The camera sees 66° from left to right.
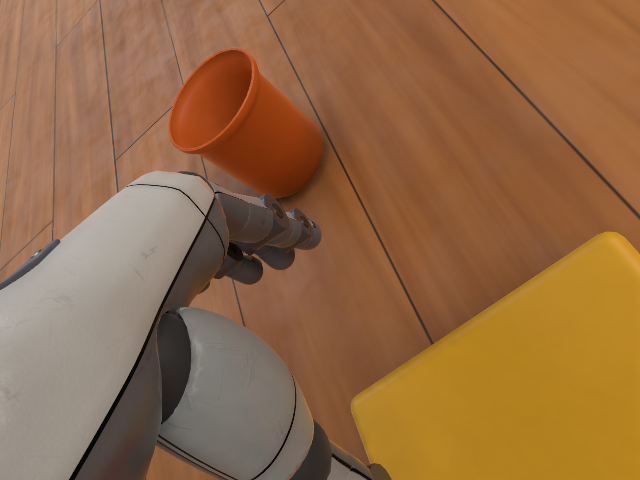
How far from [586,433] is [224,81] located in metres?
0.34

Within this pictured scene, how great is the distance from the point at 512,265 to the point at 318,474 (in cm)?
20.7

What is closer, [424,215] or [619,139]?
[619,139]

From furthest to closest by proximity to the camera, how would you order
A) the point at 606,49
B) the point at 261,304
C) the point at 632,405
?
the point at 261,304 > the point at 606,49 > the point at 632,405

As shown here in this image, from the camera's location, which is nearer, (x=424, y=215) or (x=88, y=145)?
(x=424, y=215)

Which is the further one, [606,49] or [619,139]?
[606,49]

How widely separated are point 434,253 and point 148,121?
43.3cm

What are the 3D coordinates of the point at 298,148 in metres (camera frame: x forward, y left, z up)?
(0.377, 0.017, 0.070)

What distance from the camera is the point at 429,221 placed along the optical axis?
328 mm

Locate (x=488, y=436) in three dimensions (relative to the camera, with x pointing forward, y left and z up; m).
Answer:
(0.181, -0.062, -0.073)

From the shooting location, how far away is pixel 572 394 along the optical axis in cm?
16.6

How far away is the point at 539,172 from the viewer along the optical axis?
0.30m

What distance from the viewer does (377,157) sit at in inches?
14.70

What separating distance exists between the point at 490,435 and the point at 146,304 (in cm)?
14.3

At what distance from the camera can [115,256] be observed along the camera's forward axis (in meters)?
0.10

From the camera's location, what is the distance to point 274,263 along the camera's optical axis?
0.738 ft

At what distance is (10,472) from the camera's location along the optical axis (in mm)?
63

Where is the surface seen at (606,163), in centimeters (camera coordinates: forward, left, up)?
(27.6, -16.1, 4.3)

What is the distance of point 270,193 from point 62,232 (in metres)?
0.37

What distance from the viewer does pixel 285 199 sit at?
41.4cm

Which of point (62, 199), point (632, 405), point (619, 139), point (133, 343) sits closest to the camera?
point (133, 343)

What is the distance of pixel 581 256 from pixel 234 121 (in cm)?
22.9

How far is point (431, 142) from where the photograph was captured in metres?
0.35
